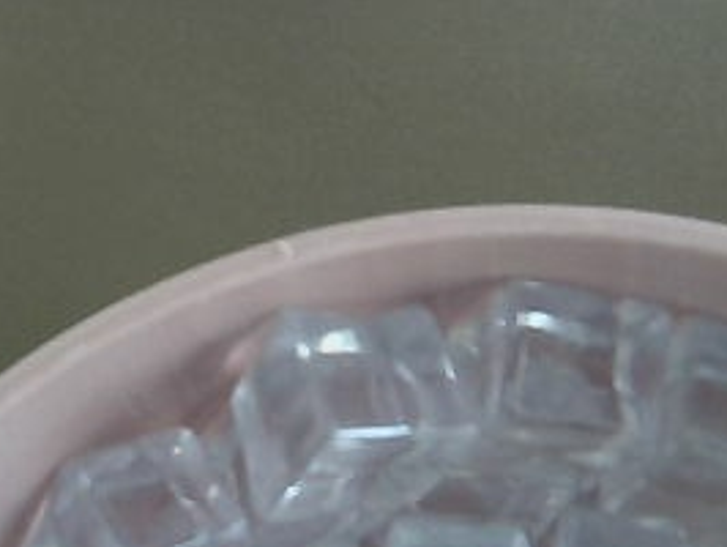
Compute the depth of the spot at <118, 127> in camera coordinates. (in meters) 0.247 meters
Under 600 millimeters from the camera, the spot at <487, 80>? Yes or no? yes
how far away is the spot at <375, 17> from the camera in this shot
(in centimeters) 25.4 centimeters
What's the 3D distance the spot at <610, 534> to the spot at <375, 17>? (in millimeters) 125 millimeters
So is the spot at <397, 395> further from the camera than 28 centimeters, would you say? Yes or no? no
